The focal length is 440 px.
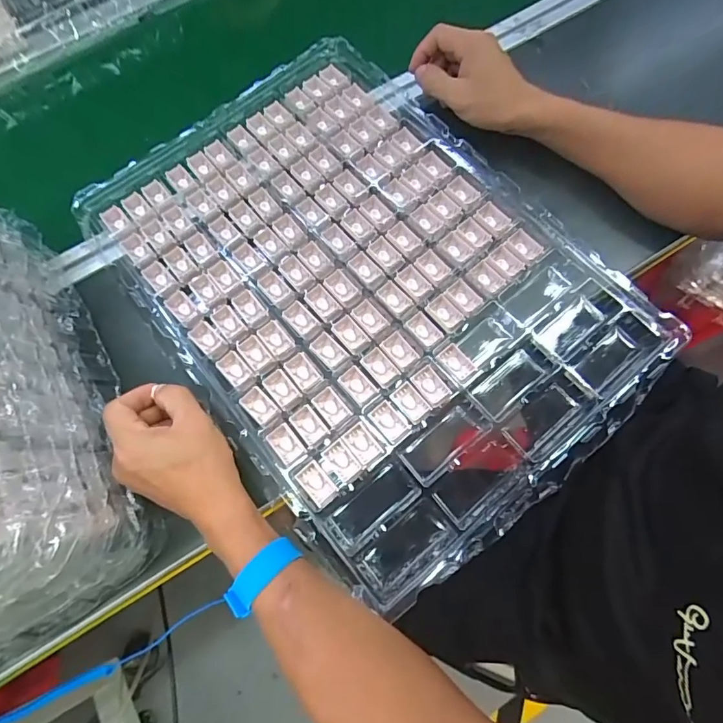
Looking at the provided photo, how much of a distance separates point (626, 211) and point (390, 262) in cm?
24.3

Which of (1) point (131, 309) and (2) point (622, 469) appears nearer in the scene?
(2) point (622, 469)

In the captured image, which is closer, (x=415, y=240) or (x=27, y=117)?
(x=415, y=240)

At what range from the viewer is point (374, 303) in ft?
1.35

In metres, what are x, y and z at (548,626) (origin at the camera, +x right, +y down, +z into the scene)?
(0.168, 0.237, 0.389)

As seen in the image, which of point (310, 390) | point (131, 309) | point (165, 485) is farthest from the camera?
point (131, 309)

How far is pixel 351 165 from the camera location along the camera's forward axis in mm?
458

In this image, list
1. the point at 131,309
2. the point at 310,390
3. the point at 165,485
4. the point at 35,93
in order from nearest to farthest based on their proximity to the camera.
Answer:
1. the point at 165,485
2. the point at 310,390
3. the point at 131,309
4. the point at 35,93

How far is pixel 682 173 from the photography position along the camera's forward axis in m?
0.37

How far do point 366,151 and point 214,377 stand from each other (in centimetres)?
28.5

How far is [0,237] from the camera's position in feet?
1.31

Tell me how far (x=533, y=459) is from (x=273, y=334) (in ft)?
0.84

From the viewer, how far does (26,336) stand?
354 mm

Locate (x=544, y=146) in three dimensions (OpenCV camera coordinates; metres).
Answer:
(0.187, -0.220, 0.436)

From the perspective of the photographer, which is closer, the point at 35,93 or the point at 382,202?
the point at 382,202

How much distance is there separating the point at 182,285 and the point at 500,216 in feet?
1.05

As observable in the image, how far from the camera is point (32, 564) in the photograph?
25.9cm

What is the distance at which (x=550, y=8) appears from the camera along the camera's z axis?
51.6 centimetres

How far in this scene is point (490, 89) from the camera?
41.4 centimetres

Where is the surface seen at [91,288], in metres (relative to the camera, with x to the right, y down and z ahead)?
(-0.273, -0.074, 0.454)

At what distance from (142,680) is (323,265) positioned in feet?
3.55

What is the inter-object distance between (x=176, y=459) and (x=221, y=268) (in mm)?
196

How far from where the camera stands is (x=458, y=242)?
0.43 metres
